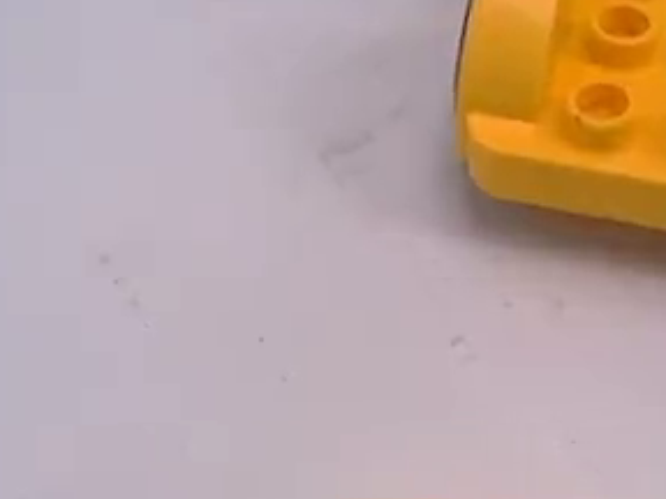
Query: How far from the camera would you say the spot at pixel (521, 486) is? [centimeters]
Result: 11.1cm
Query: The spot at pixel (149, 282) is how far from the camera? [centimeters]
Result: 14.0cm
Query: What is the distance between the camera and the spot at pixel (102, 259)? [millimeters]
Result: 144mm
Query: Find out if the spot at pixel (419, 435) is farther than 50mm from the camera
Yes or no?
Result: yes
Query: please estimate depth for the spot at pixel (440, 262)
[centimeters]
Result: 13.5cm
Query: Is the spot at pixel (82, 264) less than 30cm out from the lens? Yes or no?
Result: yes
